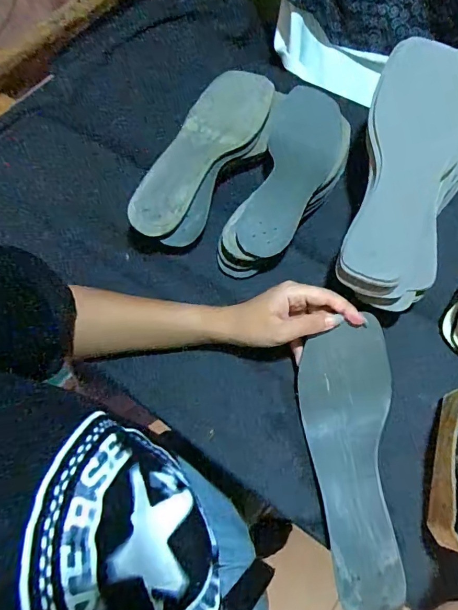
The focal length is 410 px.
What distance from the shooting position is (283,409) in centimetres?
40.7

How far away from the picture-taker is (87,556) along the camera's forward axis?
23.8 cm

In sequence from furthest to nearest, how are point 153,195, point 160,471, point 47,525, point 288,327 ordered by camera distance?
point 153,195, point 288,327, point 160,471, point 47,525

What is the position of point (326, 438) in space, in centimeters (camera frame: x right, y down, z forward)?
(9.0, 11.6, 37.6)

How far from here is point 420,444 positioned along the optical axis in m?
0.372

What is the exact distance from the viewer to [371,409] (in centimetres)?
37.6

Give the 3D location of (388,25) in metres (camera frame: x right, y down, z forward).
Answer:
(0.251, -0.444, 0.572)

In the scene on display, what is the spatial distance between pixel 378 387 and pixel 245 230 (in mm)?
203

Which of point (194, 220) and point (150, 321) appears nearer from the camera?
point (150, 321)

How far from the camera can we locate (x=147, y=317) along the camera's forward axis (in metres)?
0.403

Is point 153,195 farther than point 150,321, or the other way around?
point 153,195

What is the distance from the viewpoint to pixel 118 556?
0.250m

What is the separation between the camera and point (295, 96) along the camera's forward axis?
49.9cm

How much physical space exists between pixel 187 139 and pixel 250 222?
137 mm

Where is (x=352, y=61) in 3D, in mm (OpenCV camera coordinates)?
(207, -412, 627)

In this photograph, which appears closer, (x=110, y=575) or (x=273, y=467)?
(x=110, y=575)

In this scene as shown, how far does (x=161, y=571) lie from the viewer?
30.0 cm

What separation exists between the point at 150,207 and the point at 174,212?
0.027m

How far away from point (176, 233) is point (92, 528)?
281mm

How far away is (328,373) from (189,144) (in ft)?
0.997

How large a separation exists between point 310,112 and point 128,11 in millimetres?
384

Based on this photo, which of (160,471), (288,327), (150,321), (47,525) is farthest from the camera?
(150,321)

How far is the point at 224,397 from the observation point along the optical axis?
0.424 m
